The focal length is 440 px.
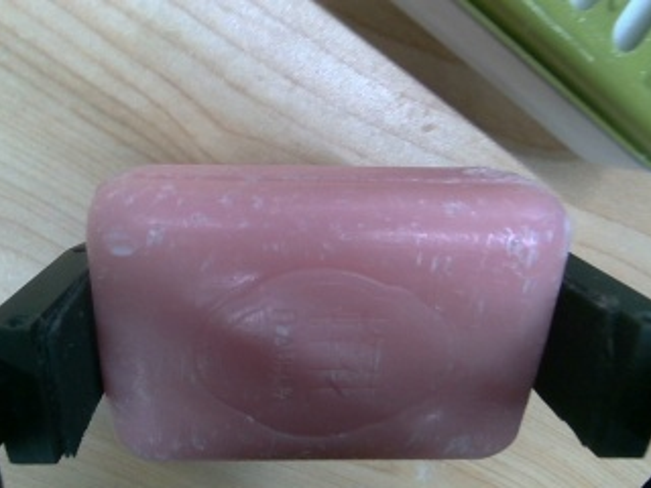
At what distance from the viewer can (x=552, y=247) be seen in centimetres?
7.1

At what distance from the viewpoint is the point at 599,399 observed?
74 millimetres

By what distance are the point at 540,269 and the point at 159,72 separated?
0.093 meters

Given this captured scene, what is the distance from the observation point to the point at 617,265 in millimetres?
146

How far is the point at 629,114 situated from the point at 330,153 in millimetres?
64

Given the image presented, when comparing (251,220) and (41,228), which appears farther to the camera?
(41,228)

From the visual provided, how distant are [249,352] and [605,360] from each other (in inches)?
2.19

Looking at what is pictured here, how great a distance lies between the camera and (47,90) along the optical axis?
100mm

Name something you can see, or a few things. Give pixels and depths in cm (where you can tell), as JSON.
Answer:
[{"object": "pink soap bar", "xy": [326, 310], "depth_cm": 6.9}, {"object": "green soap dish", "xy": [637, 72]}]

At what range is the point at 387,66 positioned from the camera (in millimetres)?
116

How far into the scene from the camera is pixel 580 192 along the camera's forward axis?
13.7cm

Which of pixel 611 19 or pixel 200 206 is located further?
pixel 611 19

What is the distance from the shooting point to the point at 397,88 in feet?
0.387

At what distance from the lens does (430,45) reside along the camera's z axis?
11.7 cm

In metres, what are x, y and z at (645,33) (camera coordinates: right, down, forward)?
(0.083, -0.055, 0.123)

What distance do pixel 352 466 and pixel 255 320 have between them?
10.0 cm

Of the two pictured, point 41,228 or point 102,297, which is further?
point 41,228

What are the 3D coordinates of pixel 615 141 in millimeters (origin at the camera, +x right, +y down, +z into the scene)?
(63, -23, 103)
